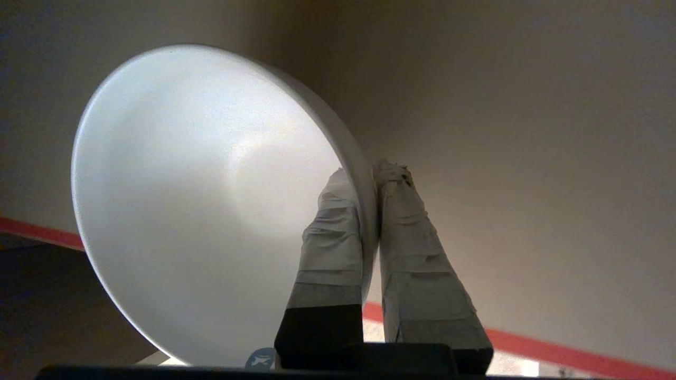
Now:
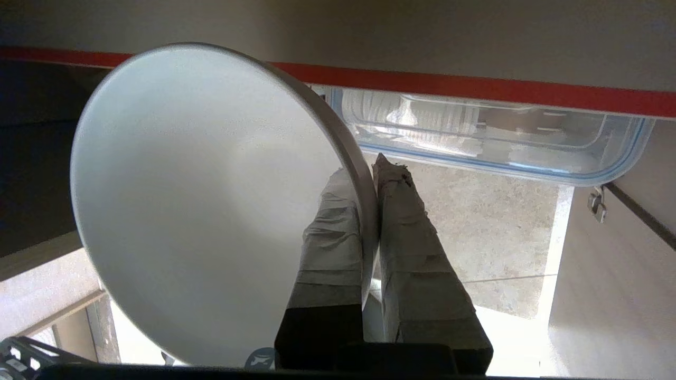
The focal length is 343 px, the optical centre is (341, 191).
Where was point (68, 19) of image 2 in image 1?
[47, 199]
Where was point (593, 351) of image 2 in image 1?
out of view
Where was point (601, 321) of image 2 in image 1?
out of view
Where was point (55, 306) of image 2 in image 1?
out of view
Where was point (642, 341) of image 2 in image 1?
out of view
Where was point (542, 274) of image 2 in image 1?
out of view
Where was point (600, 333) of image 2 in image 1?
out of view
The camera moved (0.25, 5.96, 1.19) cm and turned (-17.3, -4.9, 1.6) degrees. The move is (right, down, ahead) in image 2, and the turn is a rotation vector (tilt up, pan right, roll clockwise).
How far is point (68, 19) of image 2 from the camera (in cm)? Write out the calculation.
In image 1: (47, 199)
Lens distortion: small
Corrected for the turn = (47, 199) rotated by (17.3, 4.9, -1.6) degrees = (85, 104)
Shift in y = 104 - 19 = 85 px
Pixels from centre = 104 - 191 = -87 px
Depth = (focal length * move down - pixels from centre * move ahead) / shift = (343 * 5.96 - (-87) * 1.19) / 85 = (2044.28 - (-103.53)) / 85 = 2147.81 / 85 = 25.3 cm
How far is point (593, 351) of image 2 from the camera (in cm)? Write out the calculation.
In image 1: out of view, so can't triangulate
Depth by eye ≈ 39.3 cm
